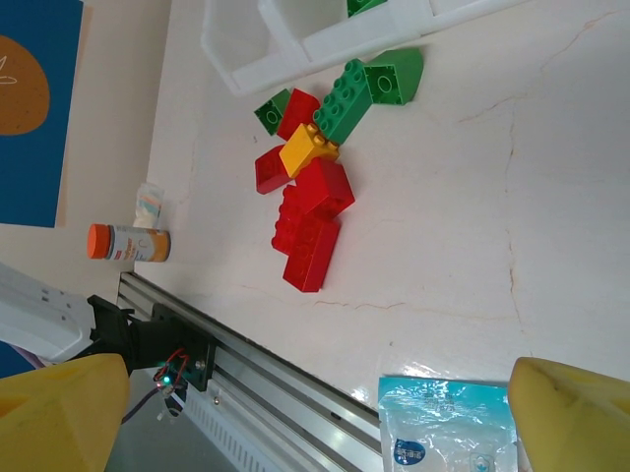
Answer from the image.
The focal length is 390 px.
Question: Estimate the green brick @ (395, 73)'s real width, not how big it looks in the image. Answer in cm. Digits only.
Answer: 4.0

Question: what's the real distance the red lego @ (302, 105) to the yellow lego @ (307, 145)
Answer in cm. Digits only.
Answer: 4.9

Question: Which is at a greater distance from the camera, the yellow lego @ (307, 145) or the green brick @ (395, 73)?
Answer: yellow lego

